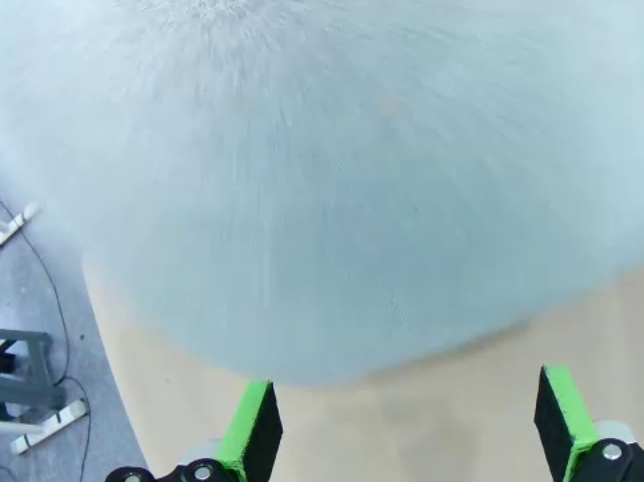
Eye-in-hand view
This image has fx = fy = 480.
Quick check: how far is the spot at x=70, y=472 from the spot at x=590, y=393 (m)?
1.79
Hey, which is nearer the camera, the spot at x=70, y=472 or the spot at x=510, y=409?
spot at x=510, y=409
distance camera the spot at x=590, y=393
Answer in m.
0.38
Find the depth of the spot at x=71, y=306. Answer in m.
1.68
